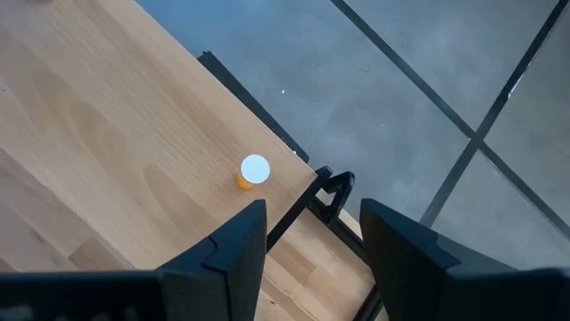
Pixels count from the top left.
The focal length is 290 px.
the orange bottle width, estimated (m):
0.03
the orange bottle distance from lens (m):
0.26
